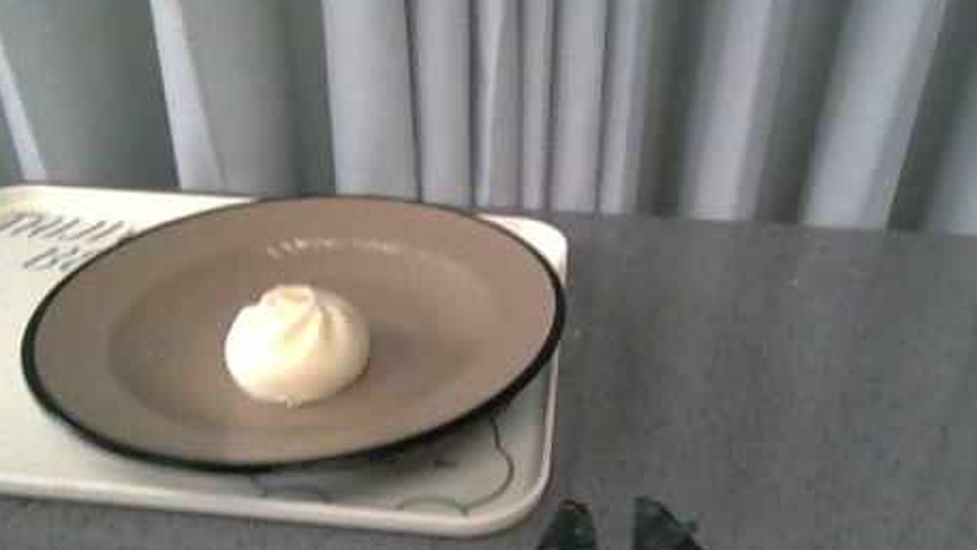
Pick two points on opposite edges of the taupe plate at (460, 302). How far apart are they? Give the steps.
True size ≈ 22.0 cm
Edges: (23, 374), (560, 289)
Apparent size = sqrt((560 - 23)^2 + (374 - 289)^2) = 544 px
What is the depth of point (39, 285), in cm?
48.2
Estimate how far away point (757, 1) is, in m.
0.516
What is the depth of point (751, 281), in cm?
52.1
